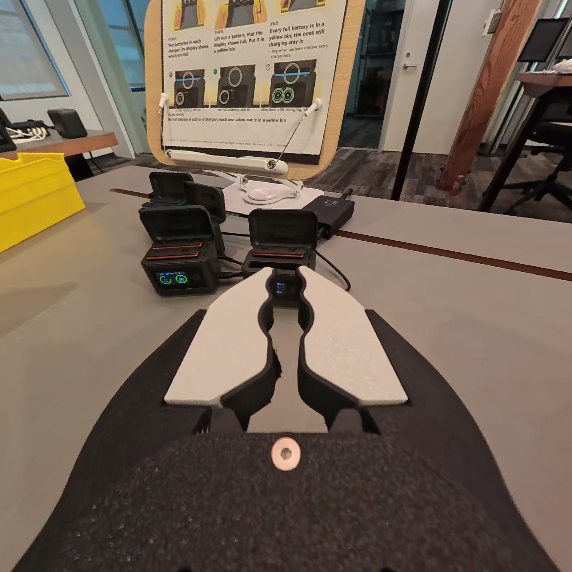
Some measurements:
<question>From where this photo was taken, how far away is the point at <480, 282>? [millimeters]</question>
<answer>289 millimeters</answer>
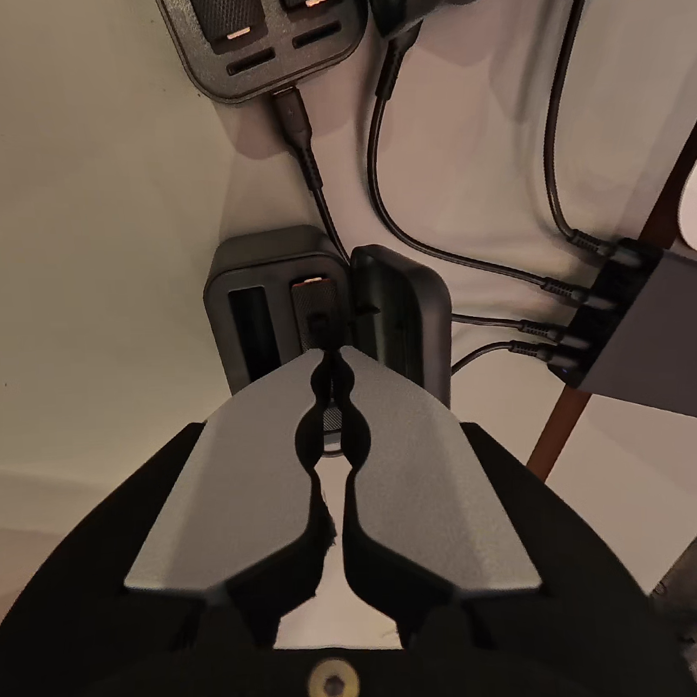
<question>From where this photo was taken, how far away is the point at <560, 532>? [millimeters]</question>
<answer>71 millimeters</answer>
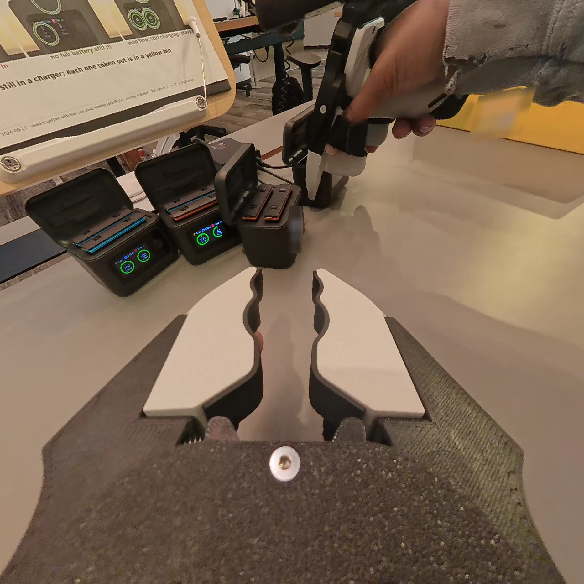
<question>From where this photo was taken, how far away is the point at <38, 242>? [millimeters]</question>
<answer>327 millimeters</answer>
